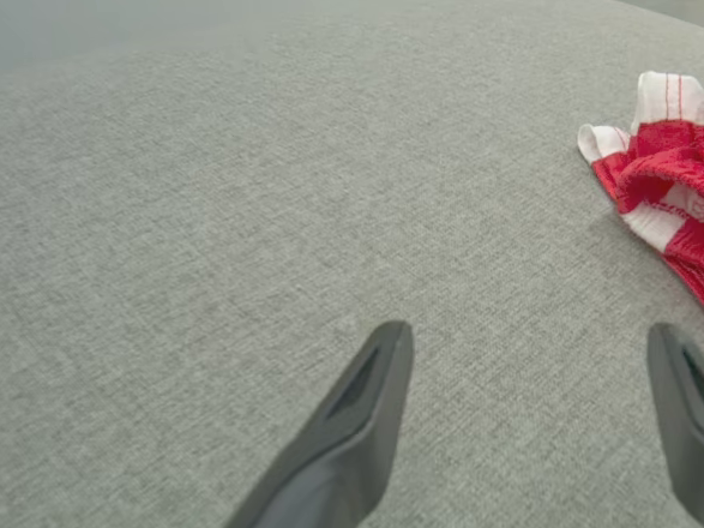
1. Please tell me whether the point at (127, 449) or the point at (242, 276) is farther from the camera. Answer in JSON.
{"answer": "point at (242, 276)"}
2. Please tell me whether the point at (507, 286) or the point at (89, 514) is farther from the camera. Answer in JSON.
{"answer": "point at (507, 286)"}
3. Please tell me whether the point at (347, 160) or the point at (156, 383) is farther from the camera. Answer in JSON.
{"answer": "point at (347, 160)"}
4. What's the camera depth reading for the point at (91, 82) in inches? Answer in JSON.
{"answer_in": 11.5}
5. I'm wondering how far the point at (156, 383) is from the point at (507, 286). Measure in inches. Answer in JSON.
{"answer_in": 3.7}
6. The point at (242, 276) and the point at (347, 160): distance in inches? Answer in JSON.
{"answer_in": 2.8}
